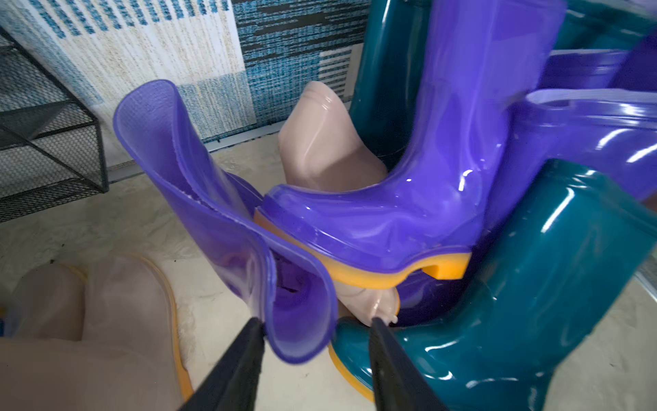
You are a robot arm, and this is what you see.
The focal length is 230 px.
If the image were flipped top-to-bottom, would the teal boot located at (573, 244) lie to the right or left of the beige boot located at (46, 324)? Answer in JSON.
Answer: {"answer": "right"}
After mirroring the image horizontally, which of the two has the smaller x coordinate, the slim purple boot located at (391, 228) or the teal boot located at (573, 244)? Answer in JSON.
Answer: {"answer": "the teal boot"}
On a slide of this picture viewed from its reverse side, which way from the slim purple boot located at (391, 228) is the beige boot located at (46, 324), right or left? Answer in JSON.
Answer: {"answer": "right"}
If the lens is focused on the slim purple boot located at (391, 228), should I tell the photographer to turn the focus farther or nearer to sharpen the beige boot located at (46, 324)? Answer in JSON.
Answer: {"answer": "farther"}
